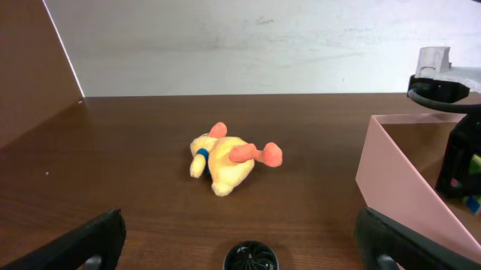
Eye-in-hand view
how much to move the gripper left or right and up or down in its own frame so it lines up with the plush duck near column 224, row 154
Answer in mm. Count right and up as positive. (-22, -90)
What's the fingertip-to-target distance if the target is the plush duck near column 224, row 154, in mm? 224
